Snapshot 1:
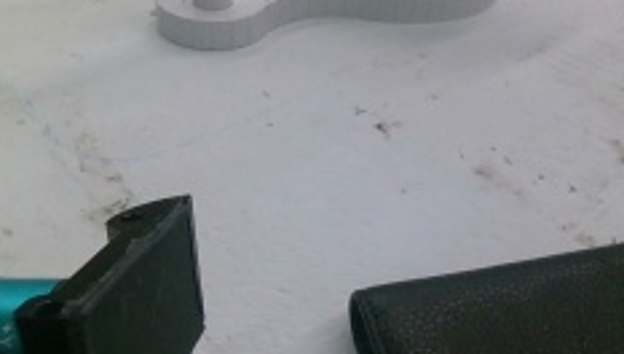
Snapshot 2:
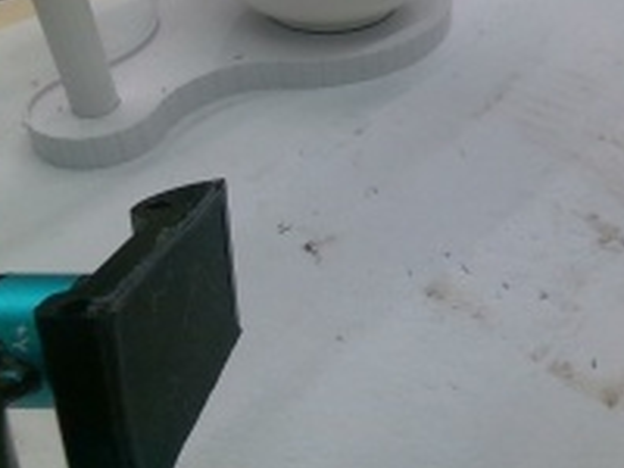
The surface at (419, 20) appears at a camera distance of 14.1 inches.
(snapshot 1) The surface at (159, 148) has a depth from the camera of 9.6 inches.
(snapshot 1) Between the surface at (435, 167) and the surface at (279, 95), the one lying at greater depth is the surface at (279, 95).
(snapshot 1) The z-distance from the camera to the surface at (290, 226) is 8.4 inches.
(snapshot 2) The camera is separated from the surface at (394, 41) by 13.5 inches.
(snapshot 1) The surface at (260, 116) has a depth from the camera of 10.5 inches.
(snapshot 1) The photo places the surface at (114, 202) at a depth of 8.6 inches.
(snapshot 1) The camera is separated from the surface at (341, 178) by 9.3 inches.
